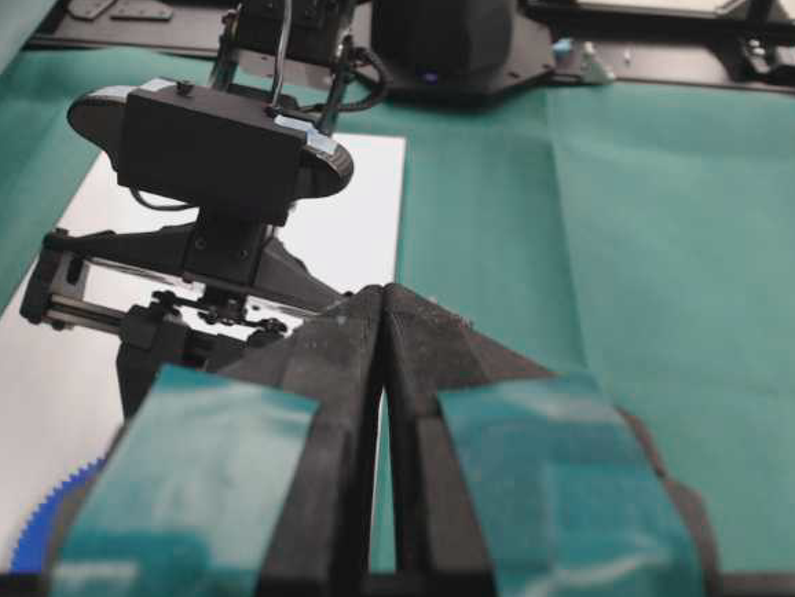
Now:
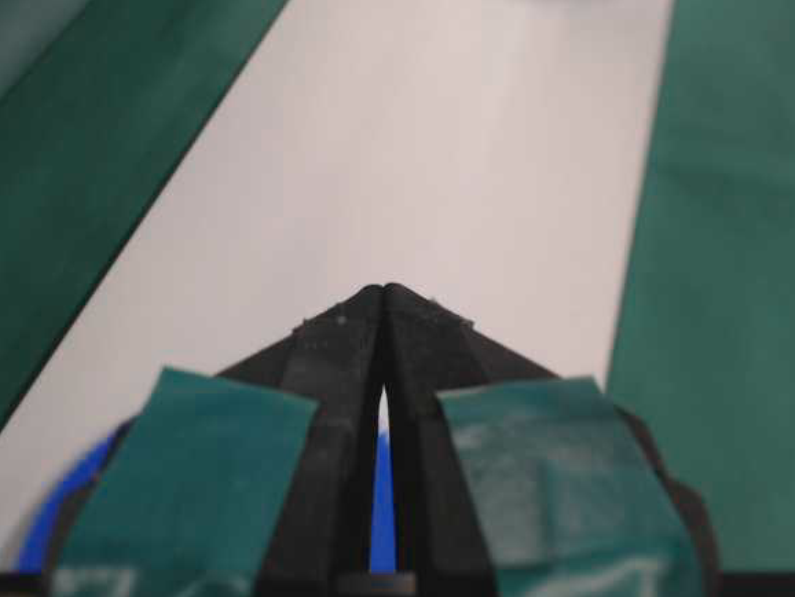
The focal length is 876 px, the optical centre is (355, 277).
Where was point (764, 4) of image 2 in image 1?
[480, 198]
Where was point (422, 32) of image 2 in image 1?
hidden
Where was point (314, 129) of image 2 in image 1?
[76, 368]
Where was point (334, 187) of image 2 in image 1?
[99, 423]
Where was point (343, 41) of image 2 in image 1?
[101, 277]
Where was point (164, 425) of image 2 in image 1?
on the gripper
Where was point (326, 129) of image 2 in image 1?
[88, 366]
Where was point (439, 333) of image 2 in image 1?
on the gripper
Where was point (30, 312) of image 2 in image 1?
out of view
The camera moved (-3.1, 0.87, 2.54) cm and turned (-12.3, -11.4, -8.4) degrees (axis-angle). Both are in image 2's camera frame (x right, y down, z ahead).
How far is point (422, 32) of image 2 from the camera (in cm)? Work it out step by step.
In image 1: hidden, so can't triangulate
Estimated depth ≈ 53.0 cm
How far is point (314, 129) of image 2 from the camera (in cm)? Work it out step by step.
In image 1: (76, 368)
Lens distortion: small
Corrected for the turn = (76, 368) rotated by (12.3, 11.4, 8.4) degrees = (262, 152)
Disparity in x = 262 - 314 = -52 px
Pixels from centre = 262 - 355 = -93 px
Depth = (focal length · move right - pixels from centre · move ahead) / disparity = (876 · (-3.1) - (-93) · 2.54) / (-52) = (-2715.6 - (-236.22)) / (-52) = -2479.38 / (-52) = 47.7 cm
